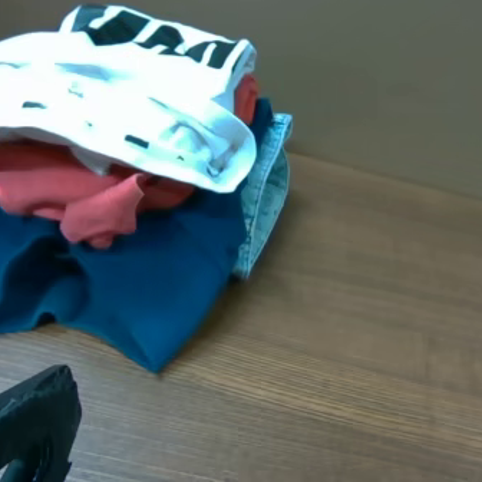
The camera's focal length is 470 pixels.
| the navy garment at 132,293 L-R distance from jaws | 11 centimetres left |
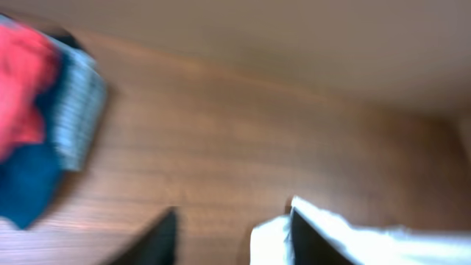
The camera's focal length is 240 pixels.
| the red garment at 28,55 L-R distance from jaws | 27 centimetres left |
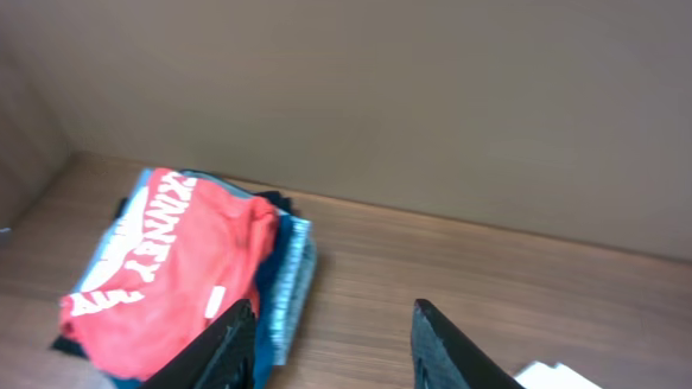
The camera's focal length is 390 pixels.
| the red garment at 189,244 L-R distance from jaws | 17 centimetres left |
